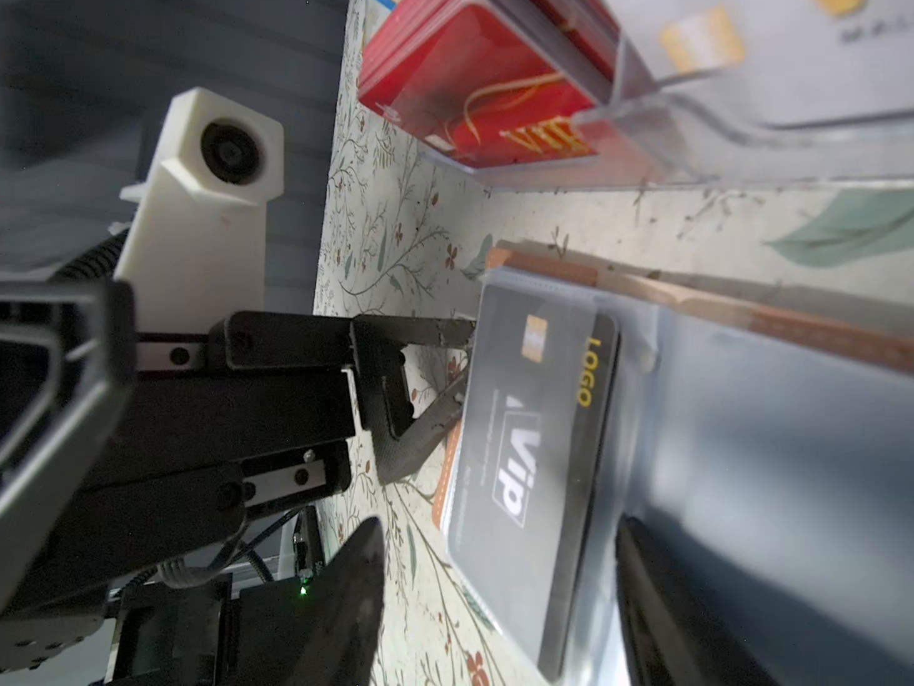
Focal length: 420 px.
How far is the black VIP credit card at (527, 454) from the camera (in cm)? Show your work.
Real span ≈ 8.8 cm
Opposite edges: (499, 624), (553, 300)
Span in the image = √((553 − 499)² + (624 − 300)²) = 328 px
Depth = focal length × real span ÷ span in the image = 420 × 8.8 ÷ 328 = 11.3 cm
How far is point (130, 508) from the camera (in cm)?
10.9
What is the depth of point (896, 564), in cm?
5.8
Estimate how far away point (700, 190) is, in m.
0.09
